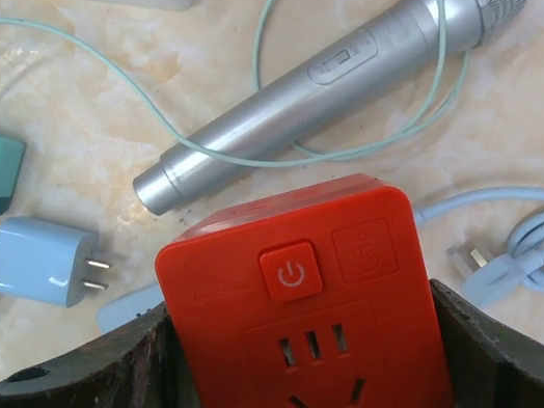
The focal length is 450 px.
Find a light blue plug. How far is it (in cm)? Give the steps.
Position in the image: (41, 259)
Edge pixels: (42, 301), (58, 224)
Size in the image = sqrt((58 - 42)^2 + (301 - 224)^2) = 79 px
Actual size: about 4.3 cm
Distance = focal length * actual size / size in the image = 450 * 4.3 / 79 = 24.5 cm
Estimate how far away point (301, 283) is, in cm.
9.7
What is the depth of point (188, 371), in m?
0.11
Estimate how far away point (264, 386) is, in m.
0.10
